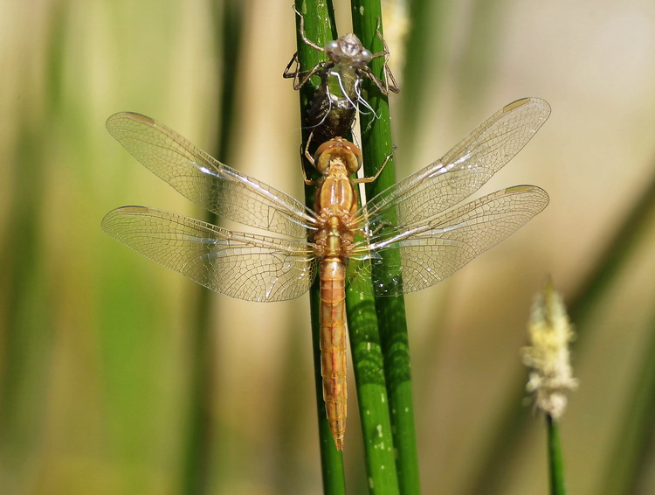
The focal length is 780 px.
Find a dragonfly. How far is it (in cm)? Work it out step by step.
Location: (329, 224)
Edge pixels: (109, 234), (546, 203)
Span in the image = √((546 - 109)² + (234 - 203)²) = 438 px
Real span ≈ 5.8 cm
Depth = focal length × real span / span in the image = 780 × 5.8 / 438 = 10.3 cm
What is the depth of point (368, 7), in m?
0.086
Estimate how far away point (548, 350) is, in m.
0.087
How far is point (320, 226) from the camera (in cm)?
10.5
